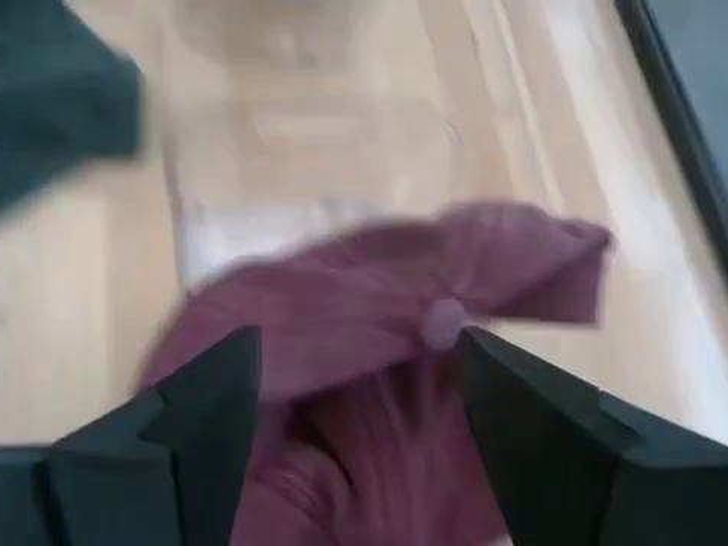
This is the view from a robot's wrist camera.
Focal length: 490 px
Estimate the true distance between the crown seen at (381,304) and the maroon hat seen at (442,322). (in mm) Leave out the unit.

21

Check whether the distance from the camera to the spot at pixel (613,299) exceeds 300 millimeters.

yes

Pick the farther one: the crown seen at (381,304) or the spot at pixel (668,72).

spot at pixel (668,72)

